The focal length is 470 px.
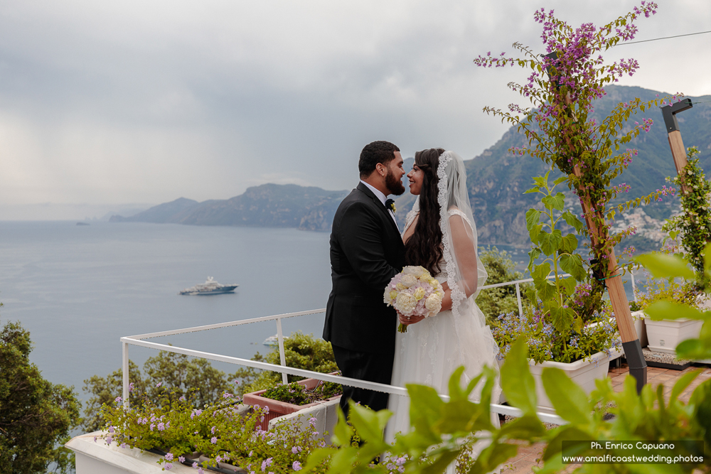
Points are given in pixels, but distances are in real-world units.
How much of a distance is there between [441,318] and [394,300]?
507 millimetres

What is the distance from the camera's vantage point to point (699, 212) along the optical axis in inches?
199

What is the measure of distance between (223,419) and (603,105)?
190ft

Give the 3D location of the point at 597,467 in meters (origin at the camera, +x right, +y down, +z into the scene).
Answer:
(0.18, 0.17, 0.35)

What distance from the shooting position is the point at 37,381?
15680 millimetres

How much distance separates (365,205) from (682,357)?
243 cm

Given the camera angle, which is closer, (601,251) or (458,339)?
(458,339)

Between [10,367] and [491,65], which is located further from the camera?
[10,367]

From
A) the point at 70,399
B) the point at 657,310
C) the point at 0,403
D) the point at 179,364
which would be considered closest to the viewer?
the point at 657,310

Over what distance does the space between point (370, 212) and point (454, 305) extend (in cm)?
73

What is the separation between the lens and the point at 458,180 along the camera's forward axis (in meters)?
2.86

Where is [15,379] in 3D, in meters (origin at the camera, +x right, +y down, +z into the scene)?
(-10.68, 4.49, 14.88)

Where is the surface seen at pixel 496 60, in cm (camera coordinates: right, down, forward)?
(107, -134, 361)

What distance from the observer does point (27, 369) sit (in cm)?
1526

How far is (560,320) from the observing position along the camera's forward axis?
11.2 ft

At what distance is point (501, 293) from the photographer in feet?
33.9

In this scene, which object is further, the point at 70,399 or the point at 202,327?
the point at 70,399

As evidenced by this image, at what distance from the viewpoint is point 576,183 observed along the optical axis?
3.30 metres

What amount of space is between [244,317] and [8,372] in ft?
198

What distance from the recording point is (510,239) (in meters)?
41.8

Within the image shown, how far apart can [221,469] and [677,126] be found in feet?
17.8

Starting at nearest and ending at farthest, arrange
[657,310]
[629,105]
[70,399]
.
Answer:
[657,310] → [629,105] → [70,399]

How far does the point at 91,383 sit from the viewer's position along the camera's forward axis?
23203mm
